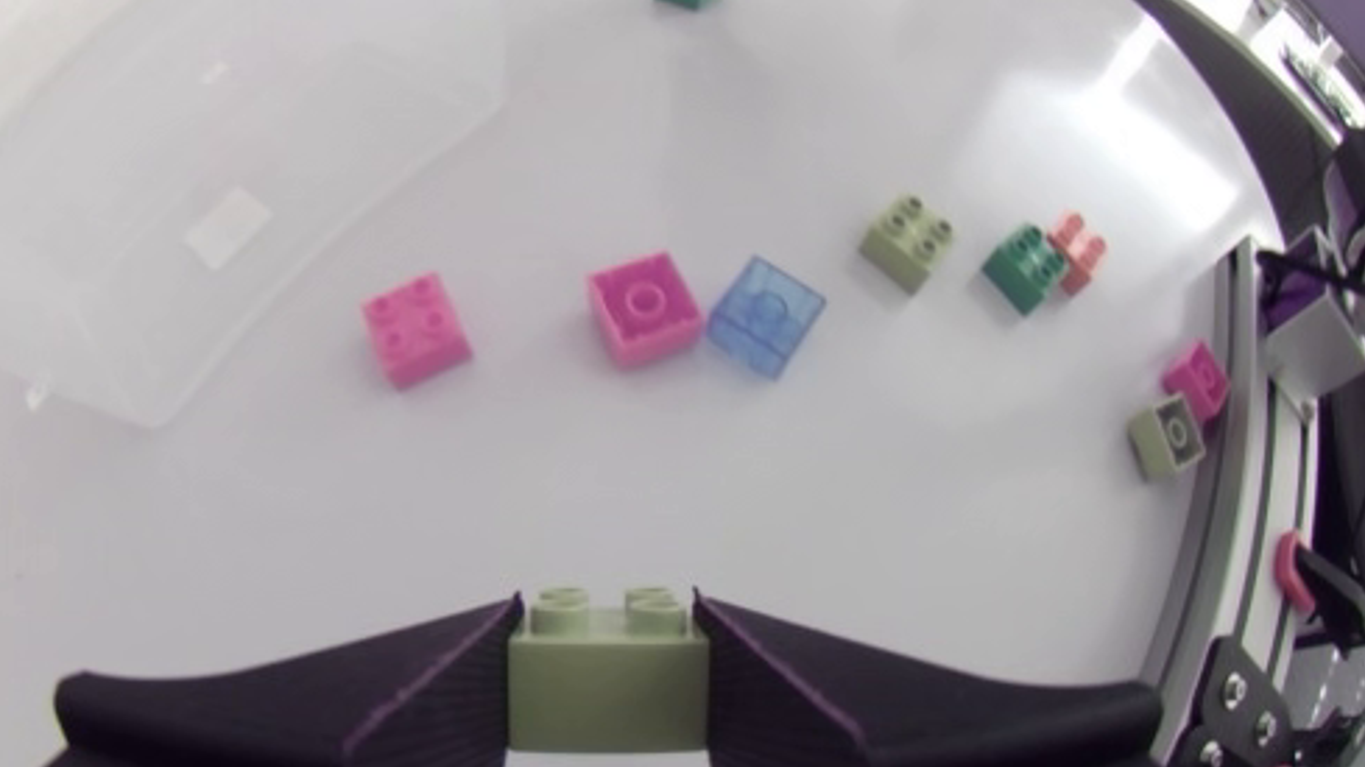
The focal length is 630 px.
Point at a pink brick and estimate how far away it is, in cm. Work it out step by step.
Position in the image: (649, 313)
Endpoints: (602, 324), (689, 295)
Size in the image = sqrt((689 - 602)**2 + (324 - 295)**2) = 92 px
Actual size ~ 3.2 cm
Depth = focal length * actual size / size in the image = 630 * 3.2 / 92 = 21.9 cm
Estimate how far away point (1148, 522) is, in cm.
20.7
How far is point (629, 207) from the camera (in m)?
0.253
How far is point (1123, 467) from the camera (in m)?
0.215
